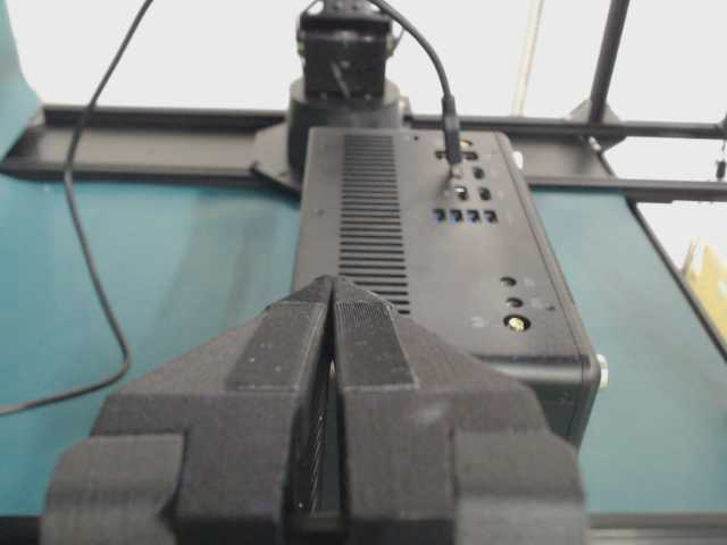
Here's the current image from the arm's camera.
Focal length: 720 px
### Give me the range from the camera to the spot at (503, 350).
27.4 cm

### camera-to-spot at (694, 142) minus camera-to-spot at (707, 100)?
-57.4 cm

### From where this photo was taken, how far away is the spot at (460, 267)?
31.8 cm

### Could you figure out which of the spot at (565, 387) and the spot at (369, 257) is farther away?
the spot at (369, 257)

